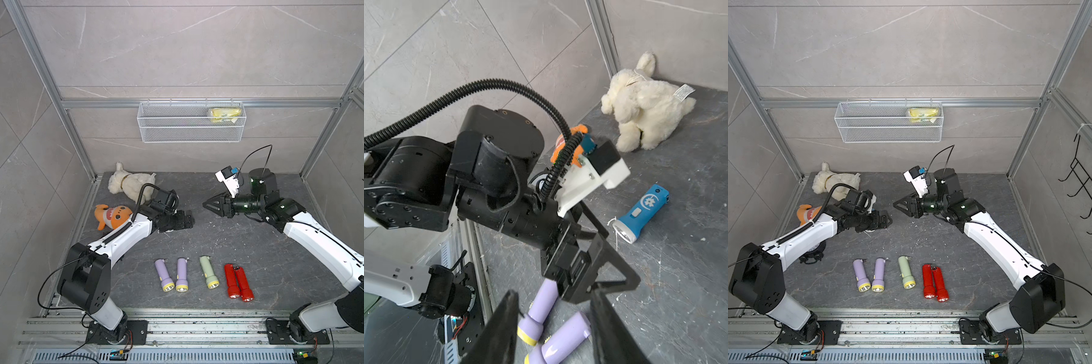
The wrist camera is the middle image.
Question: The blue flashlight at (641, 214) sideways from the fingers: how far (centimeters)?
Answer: right: 15.4 centimetres

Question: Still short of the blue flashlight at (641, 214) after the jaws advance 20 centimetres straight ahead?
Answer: yes

